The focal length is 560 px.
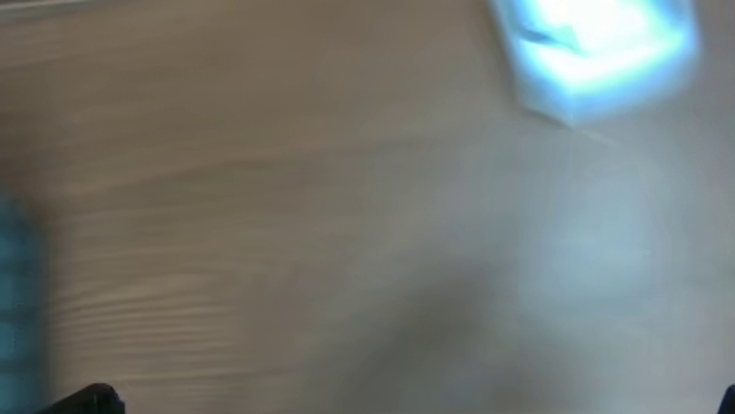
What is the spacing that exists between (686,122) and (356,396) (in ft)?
1.018

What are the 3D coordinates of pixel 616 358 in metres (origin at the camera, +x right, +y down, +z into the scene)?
(0.171, 0.104, 0.366)

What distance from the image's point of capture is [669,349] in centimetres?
35.9

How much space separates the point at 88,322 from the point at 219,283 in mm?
123

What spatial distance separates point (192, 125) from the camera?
483mm

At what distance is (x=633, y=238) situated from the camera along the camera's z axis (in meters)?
0.376

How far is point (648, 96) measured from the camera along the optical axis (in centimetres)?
38.9

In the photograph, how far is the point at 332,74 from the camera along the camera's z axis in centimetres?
45.7

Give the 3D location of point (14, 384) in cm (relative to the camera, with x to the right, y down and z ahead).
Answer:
(-26.4, 13.3, 43.1)

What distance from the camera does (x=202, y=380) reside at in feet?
1.451

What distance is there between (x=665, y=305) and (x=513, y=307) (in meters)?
0.103

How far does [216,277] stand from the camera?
454mm

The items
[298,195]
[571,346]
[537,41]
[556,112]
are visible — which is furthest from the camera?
[298,195]

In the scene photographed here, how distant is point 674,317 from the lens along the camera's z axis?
1.185 ft

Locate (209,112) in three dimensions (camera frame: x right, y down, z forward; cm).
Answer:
(-13.2, -8.0, 48.1)

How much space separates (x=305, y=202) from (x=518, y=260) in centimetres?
17.1

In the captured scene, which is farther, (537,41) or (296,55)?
(296,55)

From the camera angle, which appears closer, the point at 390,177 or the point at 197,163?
the point at 390,177

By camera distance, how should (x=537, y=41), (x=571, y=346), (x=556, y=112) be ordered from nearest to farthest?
1. (x=537, y=41)
2. (x=571, y=346)
3. (x=556, y=112)

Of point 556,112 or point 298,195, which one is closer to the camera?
point 556,112

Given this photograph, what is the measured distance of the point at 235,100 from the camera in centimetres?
47.6

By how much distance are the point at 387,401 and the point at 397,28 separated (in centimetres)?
28.9

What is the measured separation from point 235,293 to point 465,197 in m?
0.196
